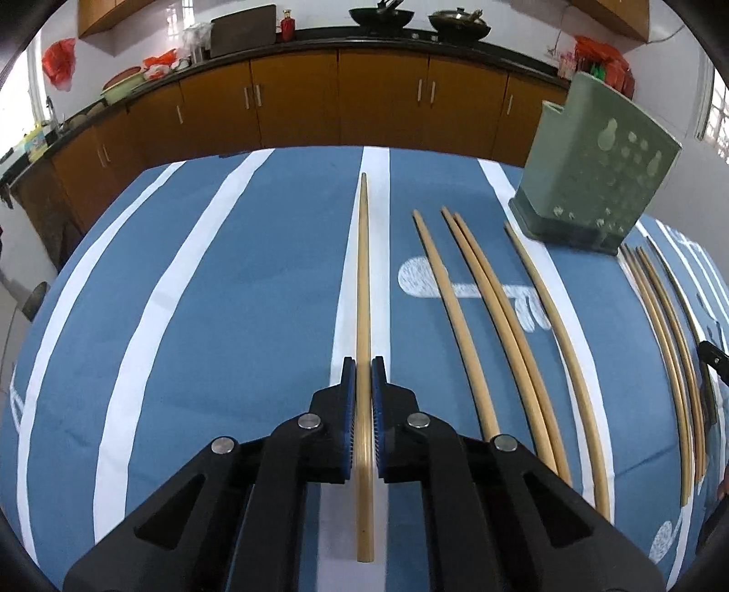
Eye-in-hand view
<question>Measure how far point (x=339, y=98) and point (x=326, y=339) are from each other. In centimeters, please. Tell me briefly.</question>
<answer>distance from point (x=339, y=98) to point (x=326, y=339) is roughly 124.6 centimeters</answer>
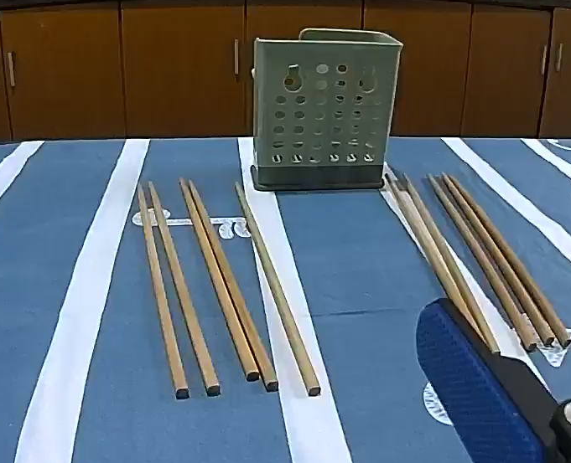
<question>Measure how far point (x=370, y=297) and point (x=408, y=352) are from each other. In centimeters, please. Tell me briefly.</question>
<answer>distance from point (x=370, y=297) to point (x=408, y=352) is roughly 5.9 centimeters</answer>
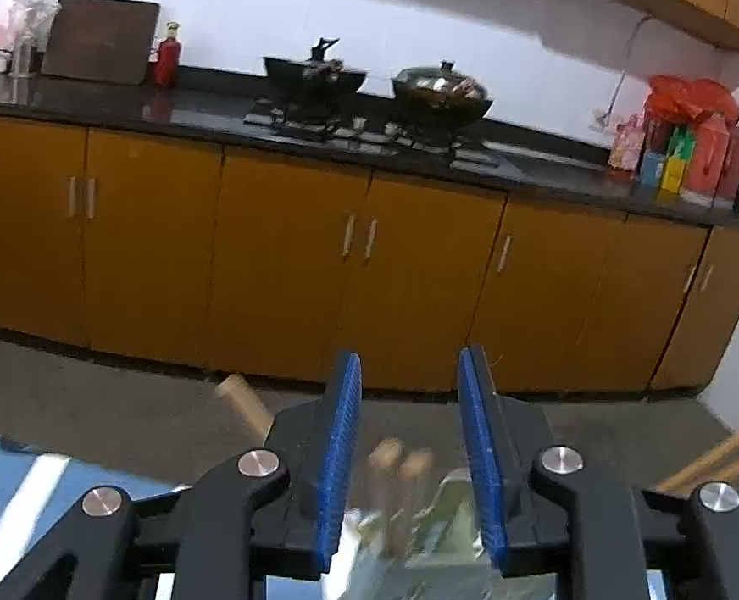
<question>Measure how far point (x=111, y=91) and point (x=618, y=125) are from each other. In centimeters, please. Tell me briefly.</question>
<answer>distance from point (x=111, y=91) to point (x=618, y=125) is roughly 191.8 centimeters</answer>
